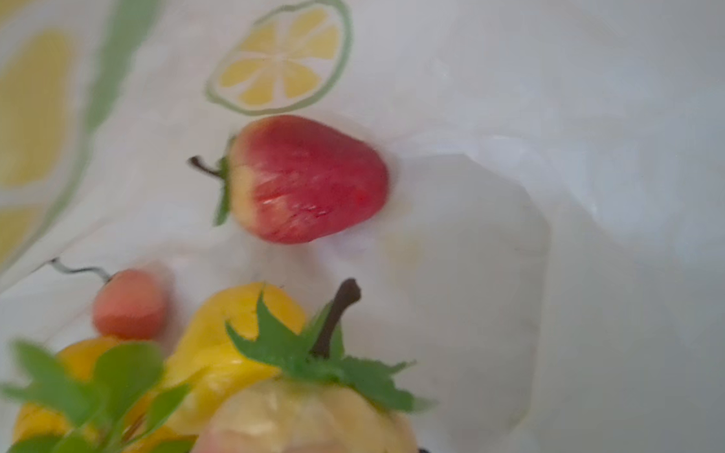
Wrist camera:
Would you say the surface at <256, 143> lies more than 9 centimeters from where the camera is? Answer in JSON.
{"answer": true}
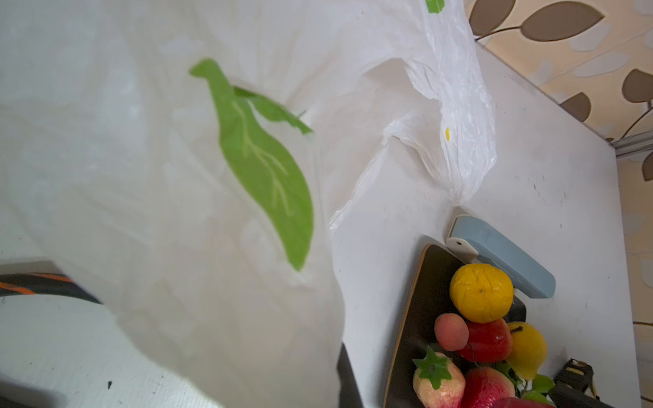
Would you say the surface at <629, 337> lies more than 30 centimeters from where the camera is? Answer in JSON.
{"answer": true}
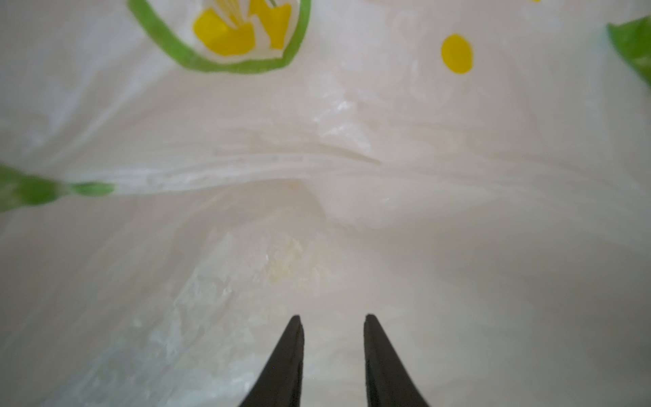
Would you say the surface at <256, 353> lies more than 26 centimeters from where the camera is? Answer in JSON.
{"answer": false}
